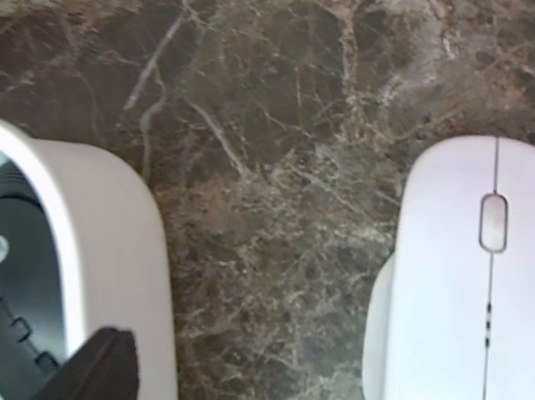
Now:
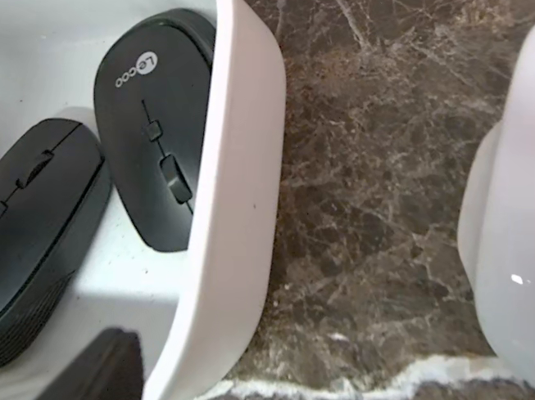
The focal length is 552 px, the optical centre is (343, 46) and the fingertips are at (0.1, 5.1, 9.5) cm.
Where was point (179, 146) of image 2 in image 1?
[52, 339]
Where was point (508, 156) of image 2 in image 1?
[402, 332]
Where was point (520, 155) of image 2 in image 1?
[414, 333]
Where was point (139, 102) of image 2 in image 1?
out of view
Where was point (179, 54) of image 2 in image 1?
[33, 236]
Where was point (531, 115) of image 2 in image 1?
[421, 288]
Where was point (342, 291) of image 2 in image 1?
out of view
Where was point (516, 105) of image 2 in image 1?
[405, 266]
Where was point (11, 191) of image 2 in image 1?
out of view
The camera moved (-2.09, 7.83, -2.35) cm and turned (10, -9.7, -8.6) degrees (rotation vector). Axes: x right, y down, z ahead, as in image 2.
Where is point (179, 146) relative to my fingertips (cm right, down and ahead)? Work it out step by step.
Match in image 1: (52, 339)
Lens distortion: small
Corrected for the turn = (52, 339) rotated by (-10, 9.7, 8.6) degrees = (92, 401)
Shift in y = 401 - 146 = 255 px
Pixels from centre = 401 - 46 = 355 px
Depth = (focal length * move down - pixels from centre * move ahead) / shift = (552 * 7.83 - 355 * (-2.35)) / 255 = (4322.16 - (-834.25)) / 255 = 5156.41 / 255 = 20.2 cm
Right of the camera ~ -6.0 cm
Down from the camera ~ 3.4 cm
Offset = (right, down, depth) - fingertips = (-6.0, 3.4, 20.2) - (0.1, 5.1, 9.5) = (-6.1, -1.7, 10.7) cm
Is that point where the fingertips would close? no
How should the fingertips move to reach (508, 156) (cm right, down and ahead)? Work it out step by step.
Match in image 1: (402, 332)
Lens distortion: small
Corrected for the turn = (402, 332) rotated by (-10, 9.7, 8.6) degrees = (453, 493)
Shift in y = 493 - 156 = 337 px
Pixels from centre = 493 - 46 = 447 px
Depth = (focal length * move down - pixels from centre * move ahead) / shift = (552 * 7.83 - 447 * (-2.35)) / 337 = (4322.16 - (-1050.45)) / 337 = 5372.61 / 337 = 15.9 cm
Right of the camera ~ 4.7 cm
Down from the camera ~ 3.0 cm
Offset = (right, down, depth) - fingertips = (4.7, 3.0, 15.9) - (0.1, 5.1, 9.5) = (4.6, -2.1, 6.4) cm
Is that point where the fingertips would close? no
